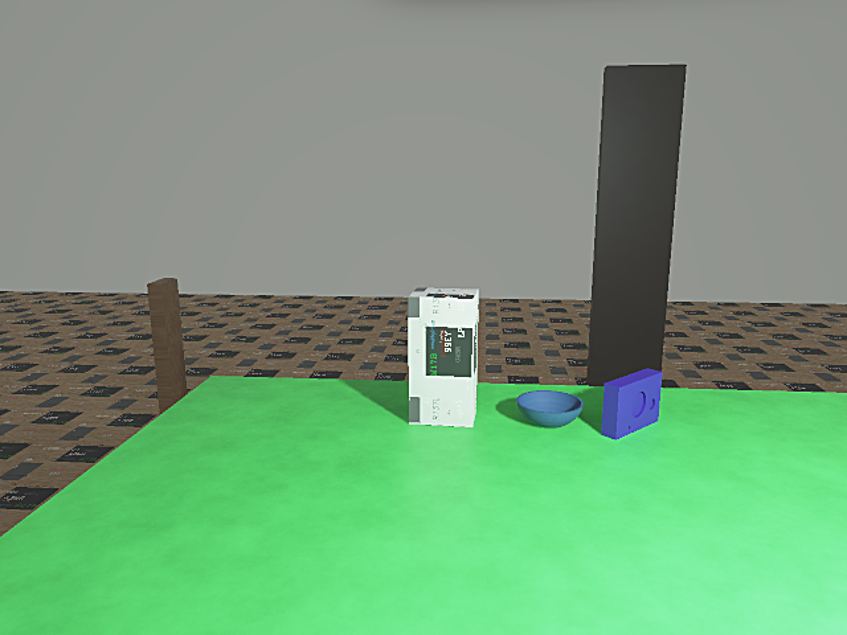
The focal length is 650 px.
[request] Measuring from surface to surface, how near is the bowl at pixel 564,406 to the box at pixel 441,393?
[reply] About 5.8 cm
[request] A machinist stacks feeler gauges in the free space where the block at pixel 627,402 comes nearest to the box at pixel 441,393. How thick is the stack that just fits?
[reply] About 17.3 cm
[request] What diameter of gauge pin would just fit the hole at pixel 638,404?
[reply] About 3.7 cm
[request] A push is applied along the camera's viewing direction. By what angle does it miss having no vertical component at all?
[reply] About 13°
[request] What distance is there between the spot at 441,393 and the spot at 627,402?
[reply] About 24.9 cm
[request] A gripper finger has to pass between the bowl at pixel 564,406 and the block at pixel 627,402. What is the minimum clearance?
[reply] About 3.0 cm
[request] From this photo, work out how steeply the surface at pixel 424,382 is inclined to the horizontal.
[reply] About 90°
